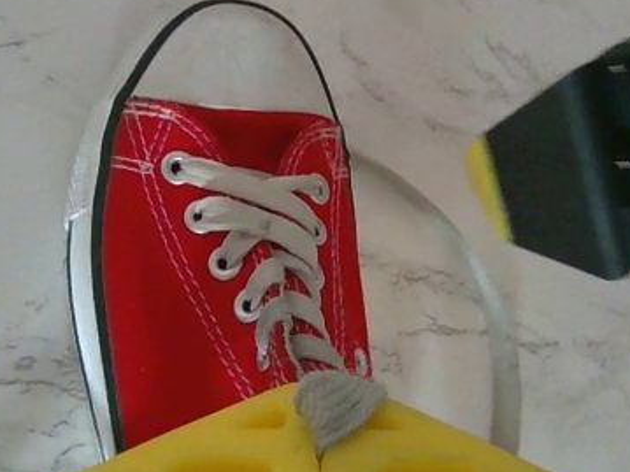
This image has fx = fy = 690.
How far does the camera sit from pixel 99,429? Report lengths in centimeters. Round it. 20 cm
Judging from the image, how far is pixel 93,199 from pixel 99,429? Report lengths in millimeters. 65 mm
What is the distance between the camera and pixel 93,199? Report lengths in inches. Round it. 8 in
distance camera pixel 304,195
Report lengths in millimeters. 209 mm
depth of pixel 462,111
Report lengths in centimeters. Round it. 33 cm
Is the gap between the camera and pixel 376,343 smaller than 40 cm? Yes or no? yes
